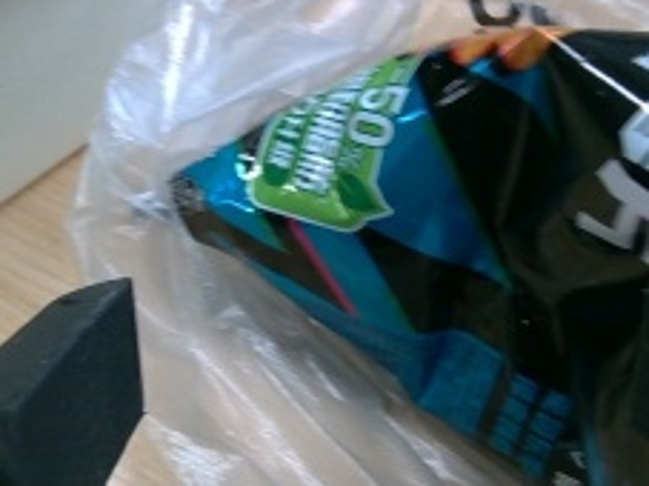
Work out whether point (127, 455) or point (84, 41) is the more distant one.

Point (84, 41).

In this picture, how far from the camera is the green label seen at (333, 144)?

Roughly 15.2 centimetres.

Distance of point (524, 430) from the lens?

Roughly 16.2 centimetres.

